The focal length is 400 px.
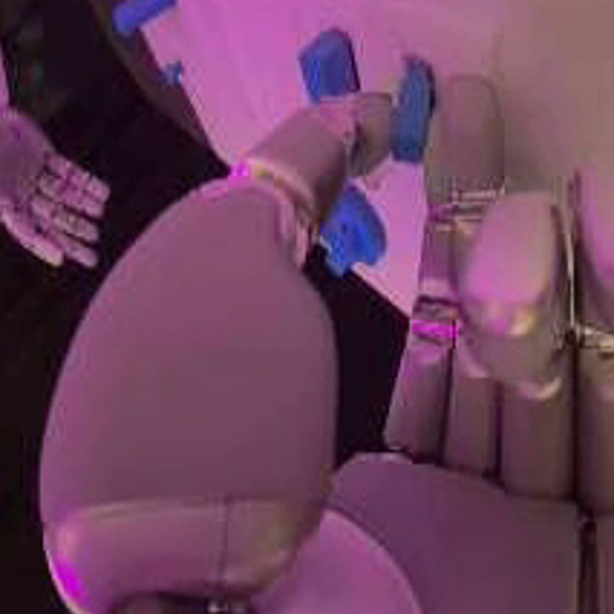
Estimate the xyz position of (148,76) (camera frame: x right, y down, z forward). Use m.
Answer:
(-0.227, -0.244, 0.481)

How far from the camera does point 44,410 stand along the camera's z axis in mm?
823

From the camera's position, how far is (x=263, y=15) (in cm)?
16.8

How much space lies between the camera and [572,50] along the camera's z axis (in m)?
0.073

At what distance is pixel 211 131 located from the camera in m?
0.379

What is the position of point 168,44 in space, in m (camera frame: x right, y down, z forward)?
(-0.115, -0.161, 0.274)

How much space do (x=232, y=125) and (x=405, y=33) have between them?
0.235m

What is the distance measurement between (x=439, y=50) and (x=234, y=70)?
17.4cm

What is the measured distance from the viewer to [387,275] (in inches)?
10.72

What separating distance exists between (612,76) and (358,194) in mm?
155

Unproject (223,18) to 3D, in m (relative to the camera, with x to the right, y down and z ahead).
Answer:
(-0.054, -0.133, 0.203)

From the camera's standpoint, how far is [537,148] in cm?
10.2

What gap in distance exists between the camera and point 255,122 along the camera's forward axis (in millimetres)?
273

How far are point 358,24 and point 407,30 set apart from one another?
0.073 ft

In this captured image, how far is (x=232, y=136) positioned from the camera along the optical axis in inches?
13.31

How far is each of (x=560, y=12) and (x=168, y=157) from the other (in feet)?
3.927

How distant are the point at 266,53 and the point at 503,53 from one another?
13.8 centimetres

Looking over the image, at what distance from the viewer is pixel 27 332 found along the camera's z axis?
92.7 centimetres
